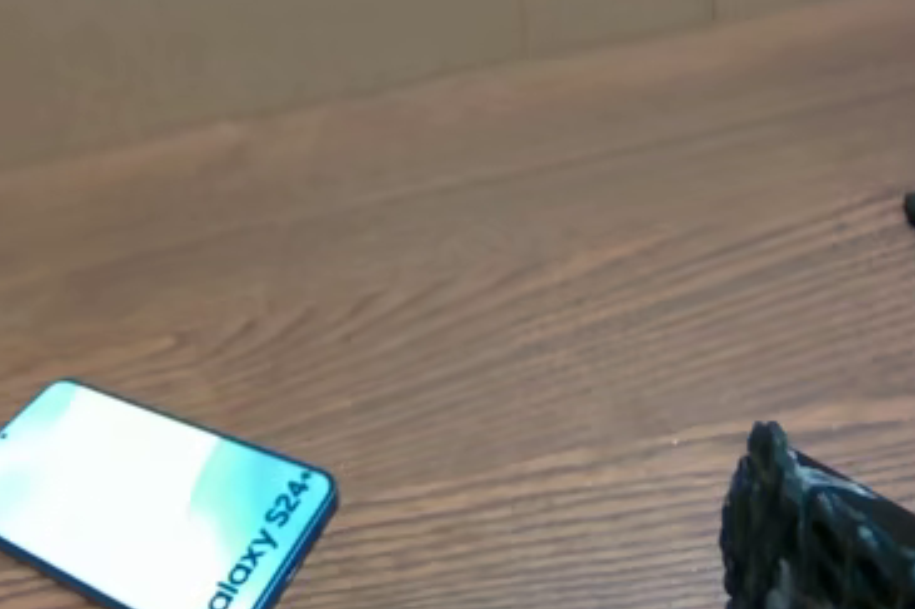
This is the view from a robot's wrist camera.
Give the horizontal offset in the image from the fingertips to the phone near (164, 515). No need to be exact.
left 0.07 m
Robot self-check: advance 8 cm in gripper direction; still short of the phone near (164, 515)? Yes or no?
yes
